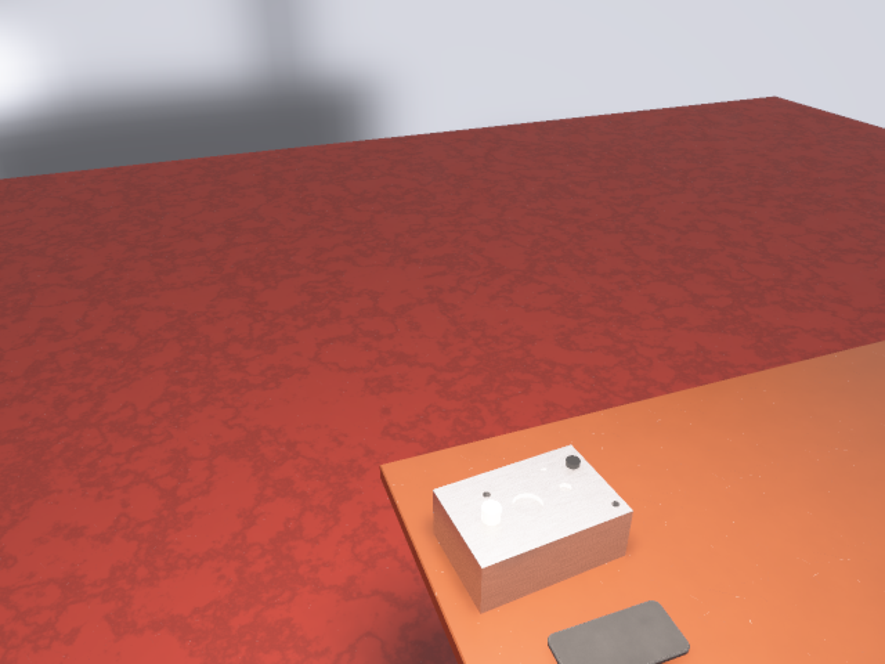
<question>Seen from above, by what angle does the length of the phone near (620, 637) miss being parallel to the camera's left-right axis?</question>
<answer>20 deg.</answer>
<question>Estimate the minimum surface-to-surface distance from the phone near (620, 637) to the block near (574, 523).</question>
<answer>0.06 m.</answer>
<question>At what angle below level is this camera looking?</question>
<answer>31 deg.</answer>
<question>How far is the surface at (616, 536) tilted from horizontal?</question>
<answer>90 deg.</answer>
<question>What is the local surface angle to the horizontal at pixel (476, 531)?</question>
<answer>0 deg.</answer>
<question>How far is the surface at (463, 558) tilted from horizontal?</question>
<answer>90 deg.</answer>
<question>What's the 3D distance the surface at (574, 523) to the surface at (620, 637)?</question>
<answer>0.13 m.</answer>
